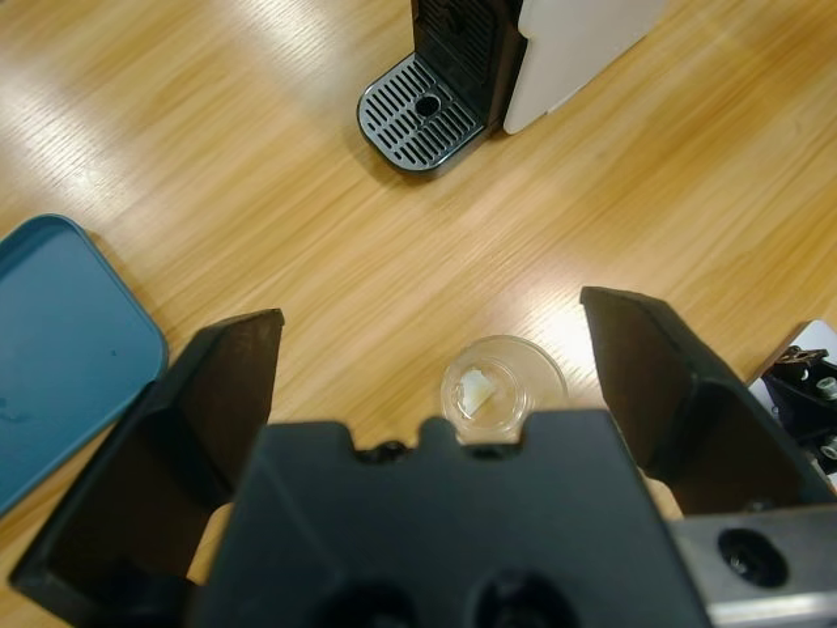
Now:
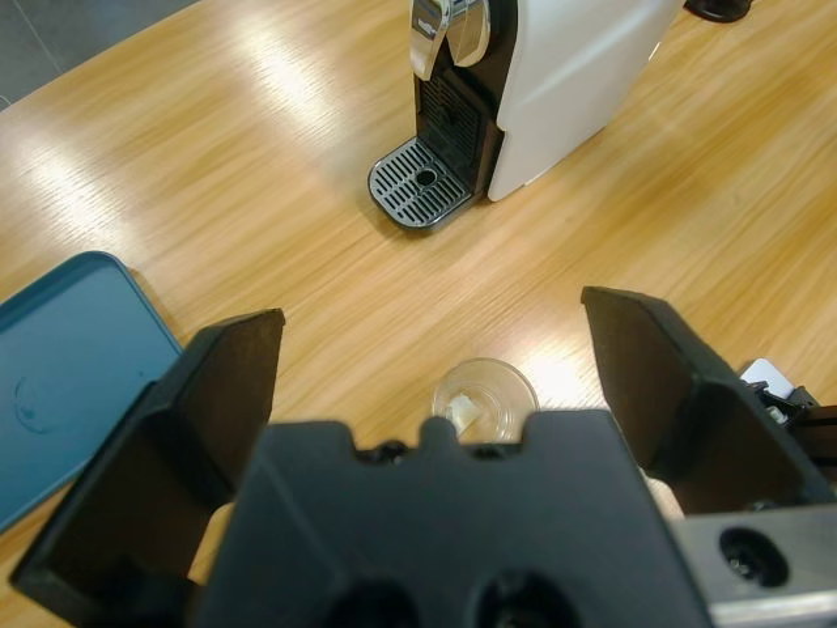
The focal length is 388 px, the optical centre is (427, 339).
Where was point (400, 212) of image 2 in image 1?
[398, 152]
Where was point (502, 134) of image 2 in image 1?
[525, 42]
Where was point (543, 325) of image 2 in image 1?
[567, 285]
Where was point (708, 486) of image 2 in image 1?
on the gripper
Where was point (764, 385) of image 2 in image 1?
[823, 353]
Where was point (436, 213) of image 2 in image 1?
[441, 152]
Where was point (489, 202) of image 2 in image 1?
[505, 135]
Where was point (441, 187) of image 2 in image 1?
[446, 118]
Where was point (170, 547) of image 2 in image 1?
on the gripper
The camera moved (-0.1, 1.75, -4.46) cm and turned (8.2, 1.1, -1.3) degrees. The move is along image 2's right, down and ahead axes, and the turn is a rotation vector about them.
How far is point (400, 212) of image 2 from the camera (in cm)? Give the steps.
Same point in image 1: (398, 152)
Lens distortion: small
With the camera's turn undone = (398, 152) rotated by (-8.2, -1.1, 1.3) degrees = (396, 216)
Shift in x = 396 - 400 = -4 px, too small to triangulate
Depth ≈ 35.7 cm
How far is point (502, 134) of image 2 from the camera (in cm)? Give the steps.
Same point in image 1: (525, 42)
Lens distortion: small
With the camera's turn undone = (525, 42) rotated by (-8.2, -1.1, 1.3) degrees = (514, 125)
Shift in x = 514 - 502 = 12 px
Pixels from centre = 514 - 427 = 87 px
Depth = (focal length * move right - pixels from centre * move ahead) / shift = (388 * (-0.1) - 87 * (-4.46)) / 12 = (-38.8 - (-388.02)) / 12 = 349.22 / 12 = 29.1 cm
